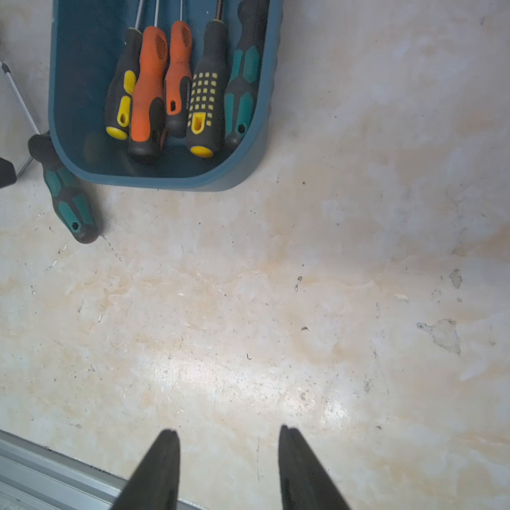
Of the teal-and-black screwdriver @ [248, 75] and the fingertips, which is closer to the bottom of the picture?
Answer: the fingertips
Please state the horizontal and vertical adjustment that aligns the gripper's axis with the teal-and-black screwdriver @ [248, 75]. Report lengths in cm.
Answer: right by 1.1, up by 11.2
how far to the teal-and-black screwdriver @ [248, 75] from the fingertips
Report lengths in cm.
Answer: 20.7
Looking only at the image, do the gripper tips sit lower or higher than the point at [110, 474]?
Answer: higher
